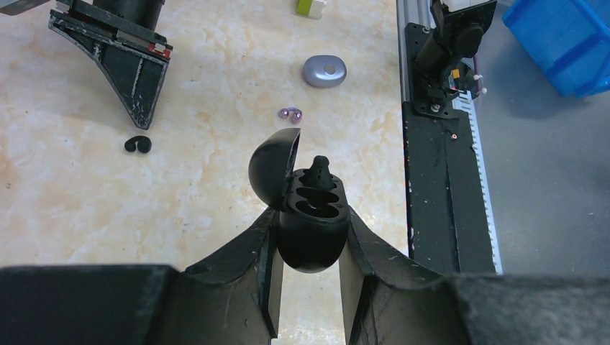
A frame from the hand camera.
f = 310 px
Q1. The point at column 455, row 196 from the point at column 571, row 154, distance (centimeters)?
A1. 27.0

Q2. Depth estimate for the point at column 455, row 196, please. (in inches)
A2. 16.9

